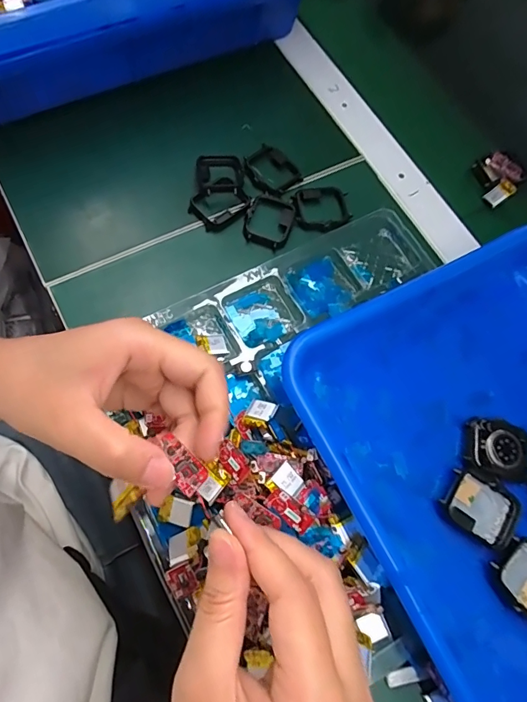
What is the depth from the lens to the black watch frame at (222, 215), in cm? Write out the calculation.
Edge pixels: (207, 232), (248, 195)
Actual span across the line of sight ~ 4.4 cm
Span in pixels = sqrt((248 - 207)**2 + (232 - 195)**2) = 55 px
Focal length ~ 440 px
Depth = focal length * actual span / span in pixels = 440 * 4.4 / 55 = 35.2 cm
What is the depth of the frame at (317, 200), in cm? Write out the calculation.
Edge pixels: (294, 215), (351, 215)
Actual span across the line of sight ~ 4.6 cm
Span in pixels = 351 - 294 = 57 px
Depth = focal length * actual span / span in pixels = 440 * 4.6 / 57 = 35.5 cm
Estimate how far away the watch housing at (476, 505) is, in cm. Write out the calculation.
Edge pixels: (442, 499), (511, 539)
Actual span across the line of sight ~ 4.9 cm
Span in pixels = sqrt((511 - 442)**2 + (539 - 499)**2) = 80 px
Depth = focal length * actual span / span in pixels = 440 * 4.9 / 80 = 26.9 cm
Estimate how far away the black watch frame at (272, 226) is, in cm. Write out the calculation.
Edge pixels: (277, 198), (260, 245)
Actual span across the line of sight ~ 4.1 cm
Span in pixels = sqrt((277 - 260)**2 + (245 - 198)**2) = 50 px
Depth = focal length * actual span / span in pixels = 440 * 4.1 / 50 = 36.1 cm
